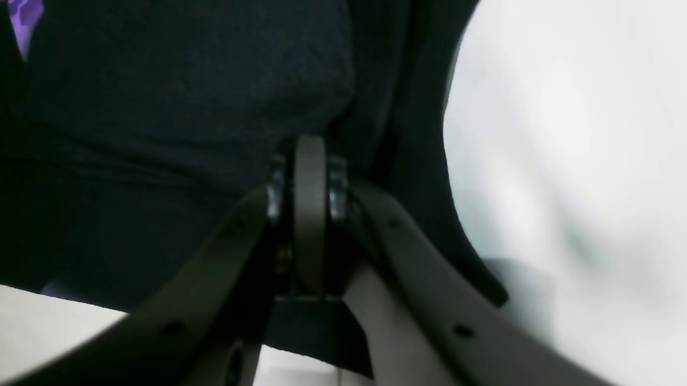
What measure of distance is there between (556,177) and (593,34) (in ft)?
0.177

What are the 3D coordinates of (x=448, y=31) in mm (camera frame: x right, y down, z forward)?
(40, -63, 148)

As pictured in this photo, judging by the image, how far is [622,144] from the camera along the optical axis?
0.470 feet

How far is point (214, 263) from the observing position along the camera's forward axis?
0.233 feet

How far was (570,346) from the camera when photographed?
14.9 centimetres

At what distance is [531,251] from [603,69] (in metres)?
0.073

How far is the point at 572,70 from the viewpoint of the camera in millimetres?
146

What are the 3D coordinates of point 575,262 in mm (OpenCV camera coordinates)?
(89, 27, 148)

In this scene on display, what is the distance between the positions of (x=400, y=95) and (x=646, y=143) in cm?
9.0

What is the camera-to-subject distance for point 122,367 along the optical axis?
0.047 meters

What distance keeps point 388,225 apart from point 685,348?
13.5 cm

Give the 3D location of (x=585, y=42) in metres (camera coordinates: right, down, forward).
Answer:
(0.090, -0.056, 0.145)

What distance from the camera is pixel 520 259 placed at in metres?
0.153

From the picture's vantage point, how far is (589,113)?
0.145m

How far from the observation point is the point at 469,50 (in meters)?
0.151

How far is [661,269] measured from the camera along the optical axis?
141mm

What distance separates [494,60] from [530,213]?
0.063m
